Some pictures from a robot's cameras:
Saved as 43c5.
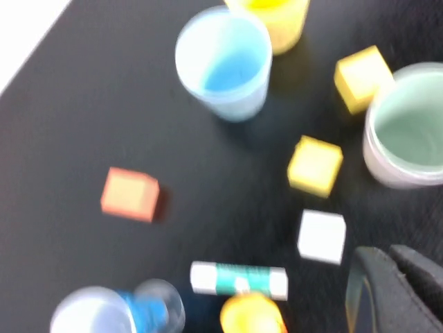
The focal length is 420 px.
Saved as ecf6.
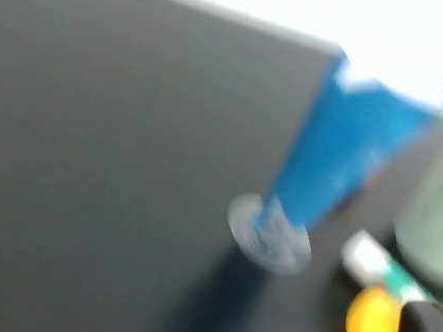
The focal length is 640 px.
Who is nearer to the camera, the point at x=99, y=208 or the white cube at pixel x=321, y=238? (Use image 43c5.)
The white cube at pixel x=321, y=238, by the look of it.
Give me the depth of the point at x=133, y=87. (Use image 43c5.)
The camera is 46.5 centimetres from the point at x=133, y=87.
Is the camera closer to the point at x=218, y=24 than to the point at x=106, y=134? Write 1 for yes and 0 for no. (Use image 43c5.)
1
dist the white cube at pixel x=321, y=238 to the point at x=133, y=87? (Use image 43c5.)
They're about 25.9 centimetres apart.
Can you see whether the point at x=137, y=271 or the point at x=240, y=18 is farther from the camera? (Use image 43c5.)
It's the point at x=137, y=271.
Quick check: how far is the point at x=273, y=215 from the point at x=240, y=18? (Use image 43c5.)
I get 17.7 centimetres.
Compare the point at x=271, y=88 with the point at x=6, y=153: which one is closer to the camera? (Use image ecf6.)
It looks like the point at x=6, y=153 is nearer.
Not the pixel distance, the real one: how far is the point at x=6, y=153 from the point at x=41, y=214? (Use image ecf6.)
That's roughly 4.5 centimetres.
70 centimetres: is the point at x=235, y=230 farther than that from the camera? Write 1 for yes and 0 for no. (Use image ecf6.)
0
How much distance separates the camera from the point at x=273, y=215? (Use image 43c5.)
39.7 centimetres or so.
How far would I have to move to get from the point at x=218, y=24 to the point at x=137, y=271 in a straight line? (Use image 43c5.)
They're about 23.9 centimetres apart.
